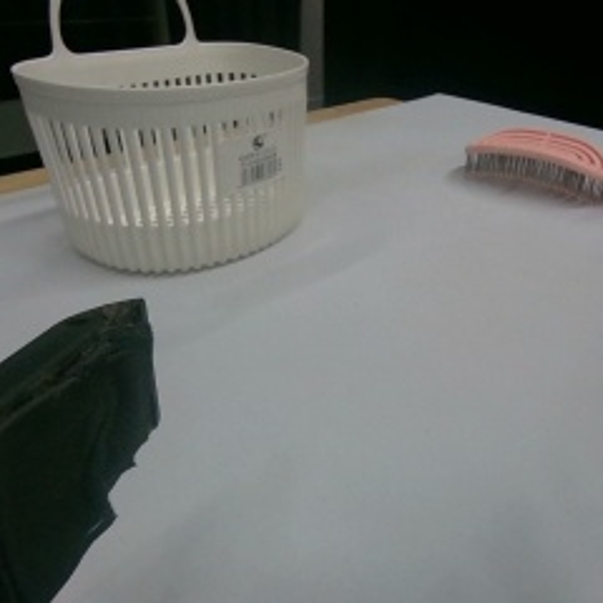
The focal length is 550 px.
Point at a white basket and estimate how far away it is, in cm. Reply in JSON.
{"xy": [169, 121], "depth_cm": 25.7}
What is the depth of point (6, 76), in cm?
158.6
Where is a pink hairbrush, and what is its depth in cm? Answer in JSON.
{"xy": [543, 157], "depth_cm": 42.7}
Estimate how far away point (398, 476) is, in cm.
19.7
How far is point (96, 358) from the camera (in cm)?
7.2
